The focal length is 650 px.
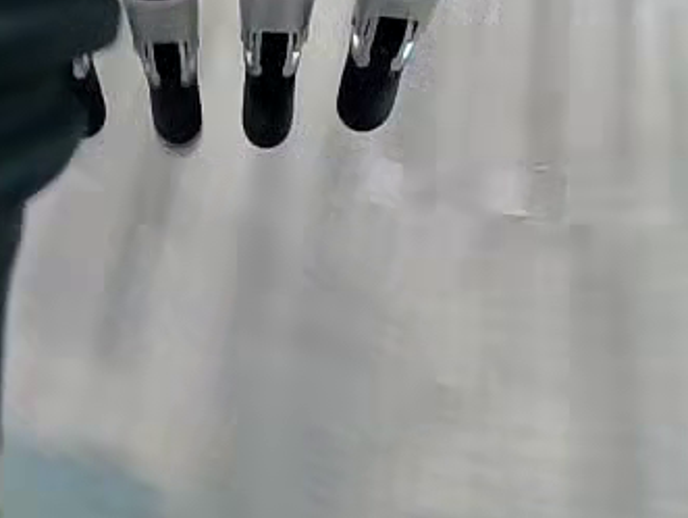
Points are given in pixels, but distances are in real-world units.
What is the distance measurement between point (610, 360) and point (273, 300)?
0.25 metres

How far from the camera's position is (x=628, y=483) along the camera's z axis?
1.615 feet

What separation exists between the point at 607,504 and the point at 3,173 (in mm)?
512

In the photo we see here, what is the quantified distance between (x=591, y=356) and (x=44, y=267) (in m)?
0.47

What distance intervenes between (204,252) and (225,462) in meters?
0.18

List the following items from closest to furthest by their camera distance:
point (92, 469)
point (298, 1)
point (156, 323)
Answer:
1. point (298, 1)
2. point (92, 469)
3. point (156, 323)

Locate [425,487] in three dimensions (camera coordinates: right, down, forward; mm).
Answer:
(57, 168, 498)

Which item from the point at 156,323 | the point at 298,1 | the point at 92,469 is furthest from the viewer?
the point at 156,323

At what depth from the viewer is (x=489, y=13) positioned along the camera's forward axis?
644mm

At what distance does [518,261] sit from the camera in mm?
556

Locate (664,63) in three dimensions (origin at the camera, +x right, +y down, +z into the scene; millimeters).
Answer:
(251, -157, 609)

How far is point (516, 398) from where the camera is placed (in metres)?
0.52

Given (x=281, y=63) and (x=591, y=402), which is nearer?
(x=281, y=63)

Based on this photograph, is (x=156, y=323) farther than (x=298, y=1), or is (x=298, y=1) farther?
(x=156, y=323)

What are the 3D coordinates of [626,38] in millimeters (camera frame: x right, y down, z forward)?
(228, -183, 621)

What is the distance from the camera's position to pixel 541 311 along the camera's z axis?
54.0 cm

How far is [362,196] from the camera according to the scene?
586 millimetres

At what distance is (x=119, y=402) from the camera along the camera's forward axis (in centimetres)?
53.3

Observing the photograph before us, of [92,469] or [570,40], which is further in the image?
[570,40]

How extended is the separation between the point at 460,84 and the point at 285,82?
1.598ft

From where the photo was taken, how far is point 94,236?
59.2 centimetres

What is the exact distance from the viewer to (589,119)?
596 millimetres

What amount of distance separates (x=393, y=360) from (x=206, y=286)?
0.17 meters
